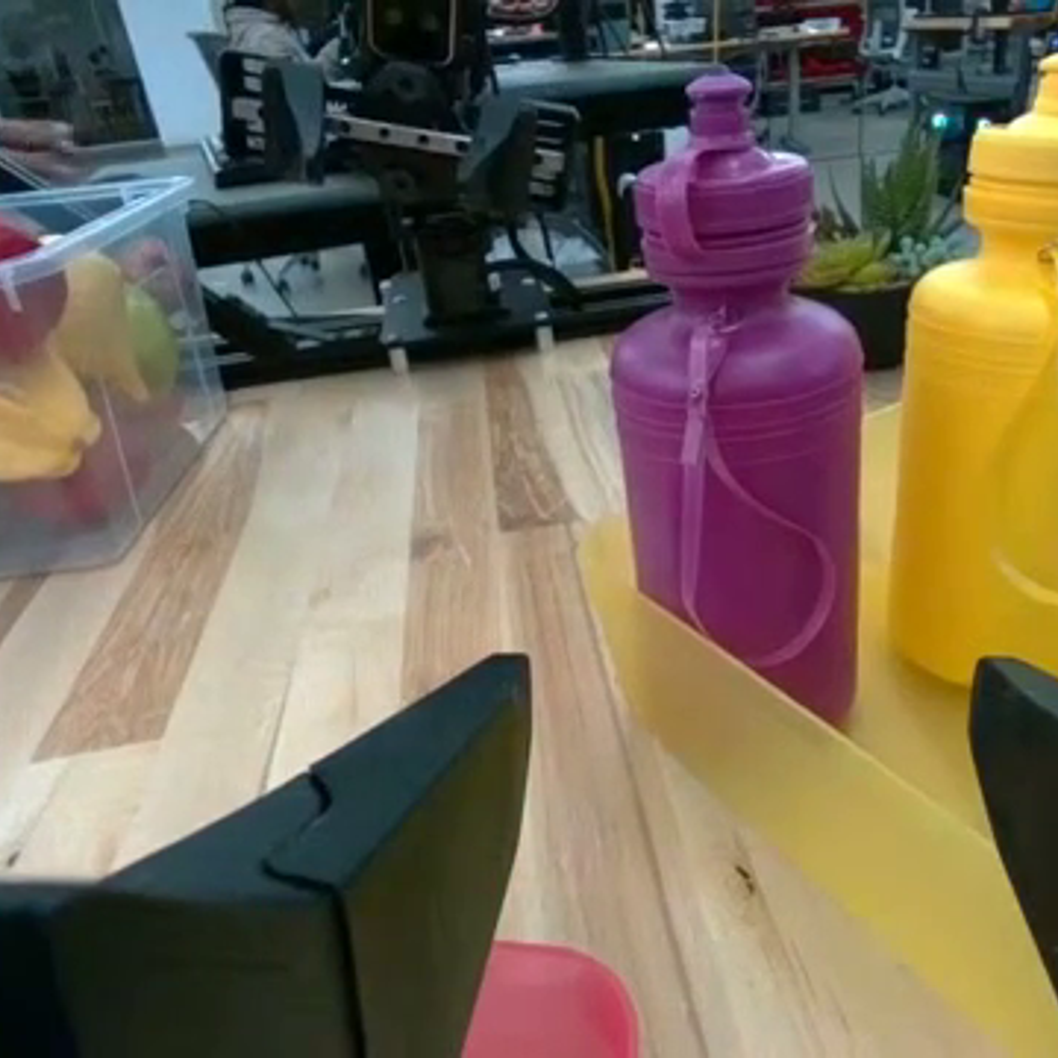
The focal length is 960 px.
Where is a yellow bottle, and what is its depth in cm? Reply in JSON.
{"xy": [1030, 357], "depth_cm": 26.9}
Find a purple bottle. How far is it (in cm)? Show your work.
Pixel: (736, 368)
Edges: (615, 398), (859, 398)
Apparent size = 859 - 615 = 244 px
Real size: about 6.8 cm
Distance = focal length * real size / apparent size = 960 * 6.8 / 244 = 26.8 cm
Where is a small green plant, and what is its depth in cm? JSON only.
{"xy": [886, 239], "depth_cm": 59.3}
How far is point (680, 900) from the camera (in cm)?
27.2
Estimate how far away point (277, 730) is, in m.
0.35
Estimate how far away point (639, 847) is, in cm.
29.1
